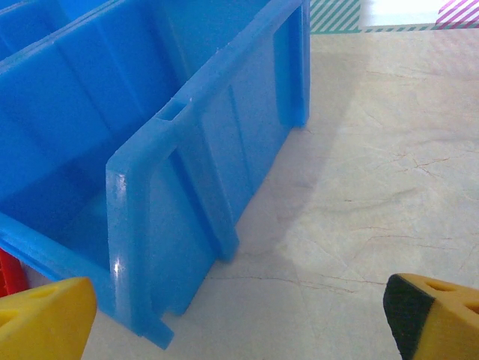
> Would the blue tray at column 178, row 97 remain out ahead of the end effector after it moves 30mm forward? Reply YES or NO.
YES.
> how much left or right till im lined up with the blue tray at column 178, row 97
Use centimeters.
Should be 2.4cm left.
